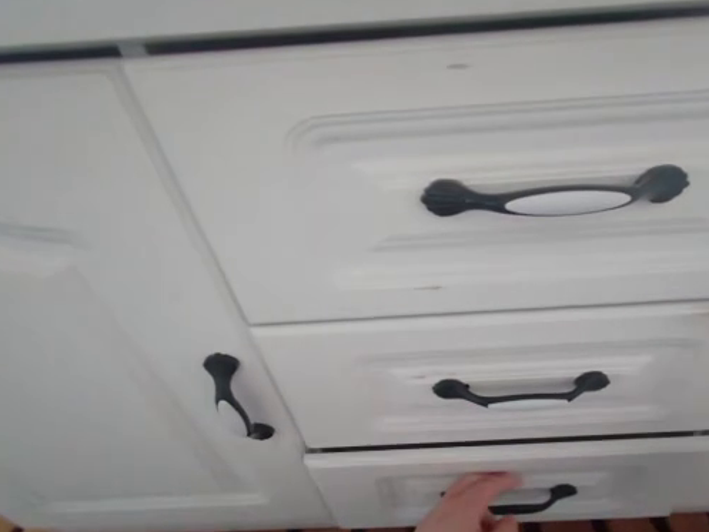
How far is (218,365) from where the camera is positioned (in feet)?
1.11

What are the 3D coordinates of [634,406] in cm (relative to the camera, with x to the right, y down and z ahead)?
(24.7, 16.3, 34.4)

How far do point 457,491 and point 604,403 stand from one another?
0.544ft

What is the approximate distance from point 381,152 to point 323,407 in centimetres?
28.2

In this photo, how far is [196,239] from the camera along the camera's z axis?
281 mm

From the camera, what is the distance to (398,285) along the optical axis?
0.28 meters

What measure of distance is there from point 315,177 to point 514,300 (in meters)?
0.16

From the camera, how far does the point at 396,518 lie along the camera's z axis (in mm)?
469

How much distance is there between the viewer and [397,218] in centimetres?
25.0

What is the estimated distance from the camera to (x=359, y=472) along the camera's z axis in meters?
0.42

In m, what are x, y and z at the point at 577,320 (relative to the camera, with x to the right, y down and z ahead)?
(0.160, 0.051, 0.293)

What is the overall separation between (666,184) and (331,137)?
171mm

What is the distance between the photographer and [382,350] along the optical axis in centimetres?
32.5

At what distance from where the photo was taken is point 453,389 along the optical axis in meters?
0.33

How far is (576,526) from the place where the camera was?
513 millimetres

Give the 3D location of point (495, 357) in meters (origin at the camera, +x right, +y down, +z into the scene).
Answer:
(0.109, 0.093, 0.319)

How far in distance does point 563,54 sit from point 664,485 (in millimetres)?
528
